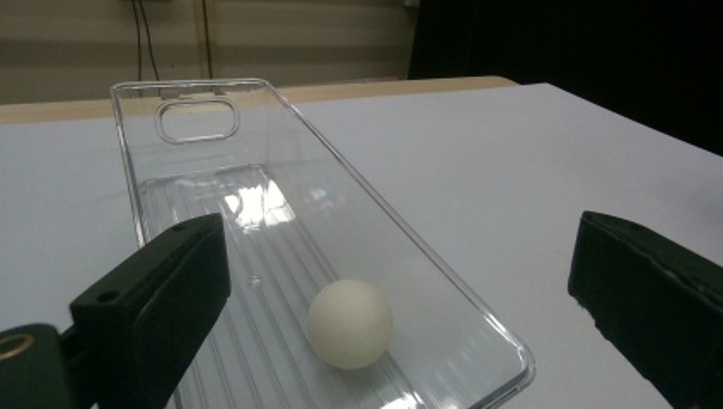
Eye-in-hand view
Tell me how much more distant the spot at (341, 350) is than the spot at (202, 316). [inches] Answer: ~3.4 inches
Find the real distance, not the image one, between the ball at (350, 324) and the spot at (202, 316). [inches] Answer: ~3.8 inches
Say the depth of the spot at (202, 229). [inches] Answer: ~3.2 inches
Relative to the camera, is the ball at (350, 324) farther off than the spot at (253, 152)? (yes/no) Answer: No
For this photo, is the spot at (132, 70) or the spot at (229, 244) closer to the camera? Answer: The spot at (229, 244)
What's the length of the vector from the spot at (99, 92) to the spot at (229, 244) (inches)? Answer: ~56.9 inches
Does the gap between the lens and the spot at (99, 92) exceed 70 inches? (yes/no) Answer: No
